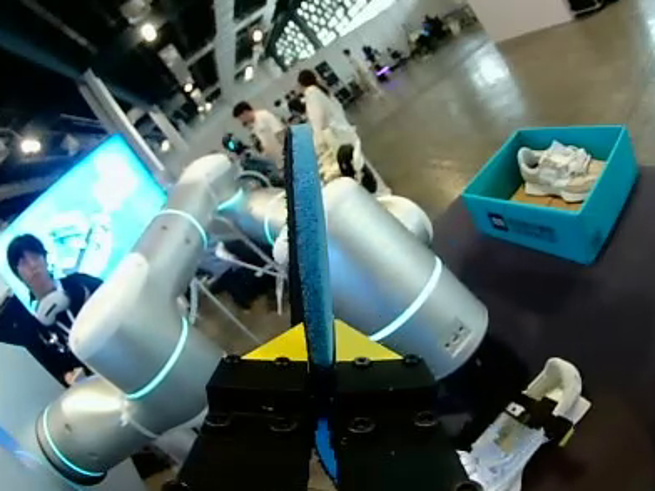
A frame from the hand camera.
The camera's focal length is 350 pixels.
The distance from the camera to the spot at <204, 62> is 6682 mm.
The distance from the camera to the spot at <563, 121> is 2360 mm.
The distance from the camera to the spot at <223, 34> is 6378 mm.
